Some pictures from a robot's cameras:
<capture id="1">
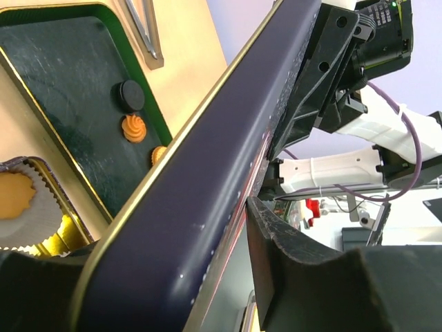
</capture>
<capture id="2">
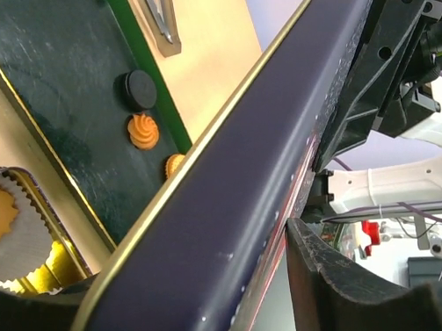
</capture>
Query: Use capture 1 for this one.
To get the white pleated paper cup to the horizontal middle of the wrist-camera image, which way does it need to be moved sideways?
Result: right
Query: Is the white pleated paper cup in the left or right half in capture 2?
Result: left
